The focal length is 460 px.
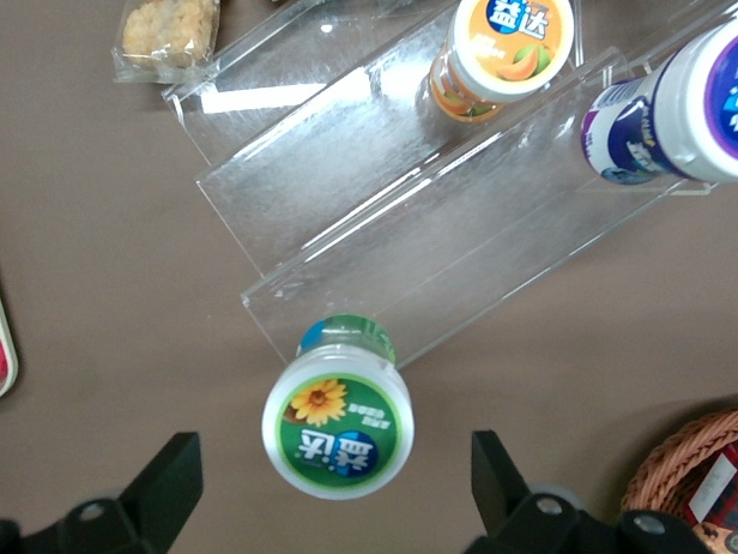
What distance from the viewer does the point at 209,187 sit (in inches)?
11.75

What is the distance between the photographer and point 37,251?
0.387 metres

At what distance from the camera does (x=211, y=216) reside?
0.385 metres

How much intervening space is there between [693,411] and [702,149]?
35.3 centimetres

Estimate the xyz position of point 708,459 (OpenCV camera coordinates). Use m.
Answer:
(0.270, 0.145, 0.363)

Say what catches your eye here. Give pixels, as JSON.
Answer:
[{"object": "acrylic steps", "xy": [376, 193]}]

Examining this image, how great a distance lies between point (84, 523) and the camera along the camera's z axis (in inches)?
3.63

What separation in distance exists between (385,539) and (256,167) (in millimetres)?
349

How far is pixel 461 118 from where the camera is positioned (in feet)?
0.935

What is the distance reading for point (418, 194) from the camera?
24.3 centimetres

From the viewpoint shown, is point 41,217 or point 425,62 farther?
point 41,217

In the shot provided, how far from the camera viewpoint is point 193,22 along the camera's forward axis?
322 mm

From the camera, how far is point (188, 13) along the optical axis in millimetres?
323

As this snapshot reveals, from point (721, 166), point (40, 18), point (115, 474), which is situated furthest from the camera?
point (115, 474)

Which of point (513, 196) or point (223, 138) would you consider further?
point (223, 138)

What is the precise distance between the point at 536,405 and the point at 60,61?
0.491m

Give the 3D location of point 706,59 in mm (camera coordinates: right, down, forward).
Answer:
(111, -72, 151)

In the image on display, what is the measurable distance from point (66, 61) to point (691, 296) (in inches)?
21.91
